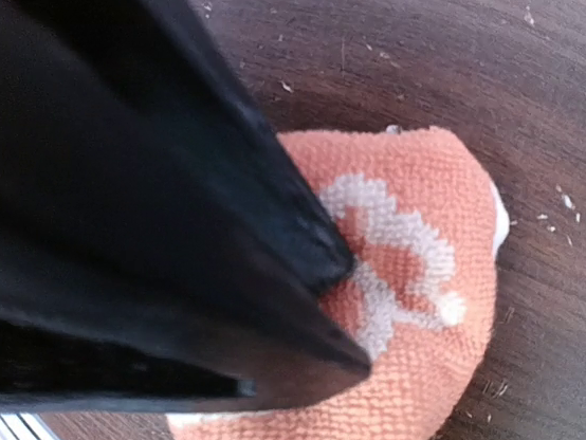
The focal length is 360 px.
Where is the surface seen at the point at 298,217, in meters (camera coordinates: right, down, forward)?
(0.001, 0.000, 0.048)

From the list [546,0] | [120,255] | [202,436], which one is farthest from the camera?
[546,0]

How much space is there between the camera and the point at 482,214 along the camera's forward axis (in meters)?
0.056

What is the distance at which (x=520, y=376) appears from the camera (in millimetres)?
79

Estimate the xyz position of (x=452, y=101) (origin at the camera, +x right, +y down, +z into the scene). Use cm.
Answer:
(4.1, -3.1, 8.4)

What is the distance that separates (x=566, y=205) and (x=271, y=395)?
8.6 cm

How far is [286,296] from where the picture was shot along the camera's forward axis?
30 millimetres

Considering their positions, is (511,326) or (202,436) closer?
(202,436)

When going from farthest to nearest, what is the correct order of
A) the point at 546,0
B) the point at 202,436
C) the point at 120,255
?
1. the point at 546,0
2. the point at 202,436
3. the point at 120,255

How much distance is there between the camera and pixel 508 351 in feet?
0.265

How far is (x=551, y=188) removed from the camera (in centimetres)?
7.6

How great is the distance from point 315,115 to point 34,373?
87 mm

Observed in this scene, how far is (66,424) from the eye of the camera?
140 millimetres

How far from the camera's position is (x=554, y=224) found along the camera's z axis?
76mm

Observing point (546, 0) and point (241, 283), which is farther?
point (546, 0)

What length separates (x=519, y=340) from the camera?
8.0 cm

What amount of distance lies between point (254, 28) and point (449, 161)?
0.076 meters

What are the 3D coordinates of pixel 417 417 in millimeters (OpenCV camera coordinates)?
(18, 29, 45)

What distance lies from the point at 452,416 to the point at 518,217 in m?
0.059

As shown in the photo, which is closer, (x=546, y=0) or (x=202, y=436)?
(x=202, y=436)

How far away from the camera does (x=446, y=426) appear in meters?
0.086

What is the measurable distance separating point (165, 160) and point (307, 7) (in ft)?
0.310

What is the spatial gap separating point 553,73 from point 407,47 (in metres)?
0.042
